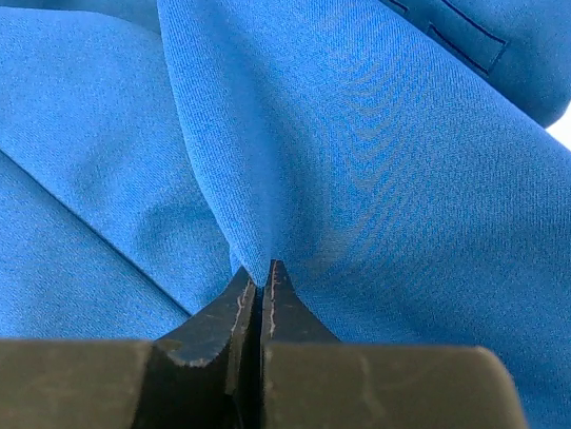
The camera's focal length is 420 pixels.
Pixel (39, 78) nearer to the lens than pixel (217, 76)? no
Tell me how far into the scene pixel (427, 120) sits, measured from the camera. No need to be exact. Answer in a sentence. It's about 6 inches away.
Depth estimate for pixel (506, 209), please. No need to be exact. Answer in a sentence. The depth is 5 inches.
